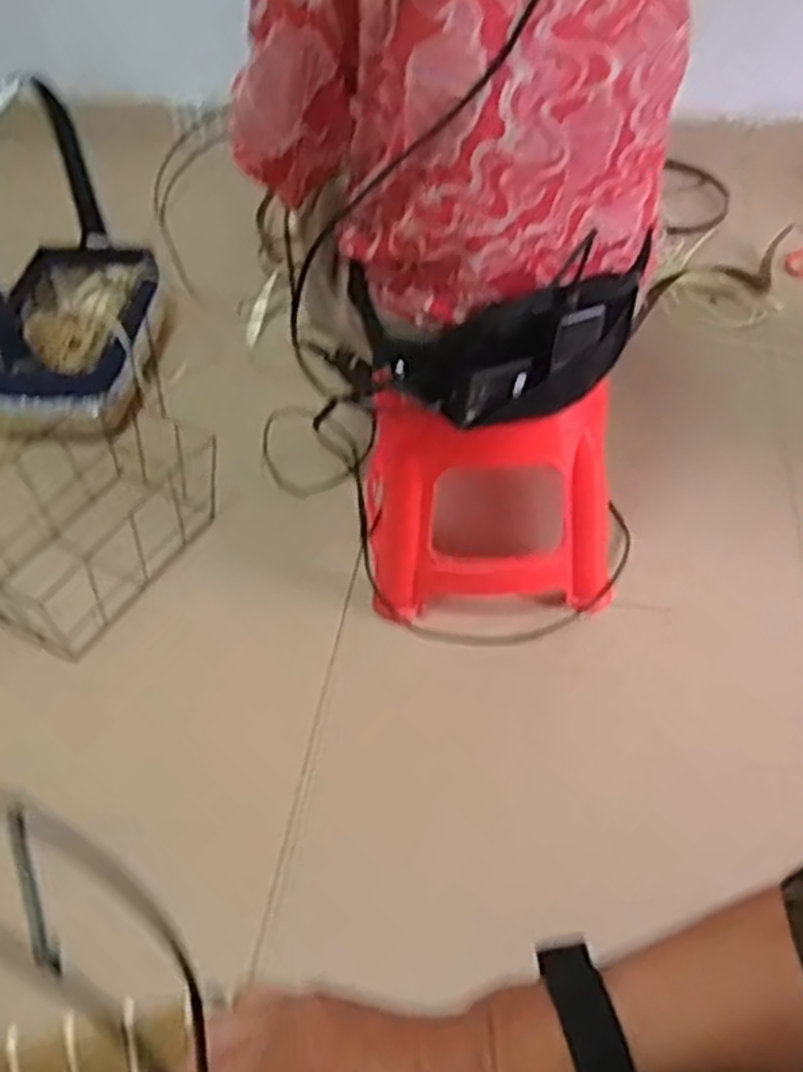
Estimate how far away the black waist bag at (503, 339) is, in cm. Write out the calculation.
Edges: (349, 284), (653, 247)
Real span ≈ 31.9 cm
Span in the image = √((653 - 349)² + (284 - 247)²) = 306 px
Focal length ≈ 910 px
Distance from the camera = focal length × real span / span in the image = 910 × 31.9 / 306 = 94.9 cm
